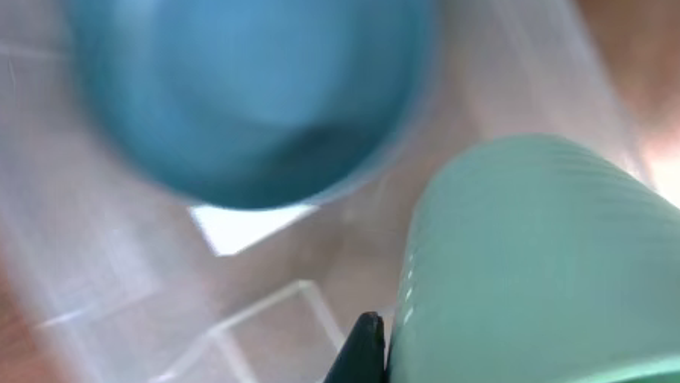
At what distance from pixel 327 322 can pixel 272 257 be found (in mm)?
62

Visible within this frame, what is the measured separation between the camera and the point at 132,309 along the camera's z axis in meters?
0.36

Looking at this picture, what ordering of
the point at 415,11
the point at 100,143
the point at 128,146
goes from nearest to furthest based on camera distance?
the point at 415,11 → the point at 128,146 → the point at 100,143

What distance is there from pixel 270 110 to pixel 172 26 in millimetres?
80

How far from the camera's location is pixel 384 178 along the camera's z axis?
1.179 ft

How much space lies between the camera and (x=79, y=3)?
0.28 m

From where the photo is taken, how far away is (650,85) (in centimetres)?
36.2

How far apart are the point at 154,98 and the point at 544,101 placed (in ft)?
0.90

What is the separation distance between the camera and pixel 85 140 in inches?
13.89

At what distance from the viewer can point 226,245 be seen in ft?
1.18

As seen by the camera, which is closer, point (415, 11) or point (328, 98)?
point (415, 11)

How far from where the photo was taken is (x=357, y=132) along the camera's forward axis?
312 millimetres

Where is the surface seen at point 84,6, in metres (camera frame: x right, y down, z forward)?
(-0.142, -0.104, 0.287)

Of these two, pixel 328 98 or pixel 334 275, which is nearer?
pixel 328 98

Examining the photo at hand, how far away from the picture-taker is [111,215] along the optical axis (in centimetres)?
35.6

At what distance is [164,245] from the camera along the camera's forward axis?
1.177 ft

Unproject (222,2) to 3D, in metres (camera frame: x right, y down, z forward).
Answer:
(-0.075, -0.121, 0.320)

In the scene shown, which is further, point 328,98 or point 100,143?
point 100,143

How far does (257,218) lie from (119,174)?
3.84 inches

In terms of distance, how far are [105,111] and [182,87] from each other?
5.0 centimetres

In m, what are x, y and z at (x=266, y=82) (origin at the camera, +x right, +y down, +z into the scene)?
(-0.047, -0.071, 0.328)

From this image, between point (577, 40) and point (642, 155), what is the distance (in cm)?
10.6

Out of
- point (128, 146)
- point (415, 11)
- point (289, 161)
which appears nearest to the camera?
point (415, 11)
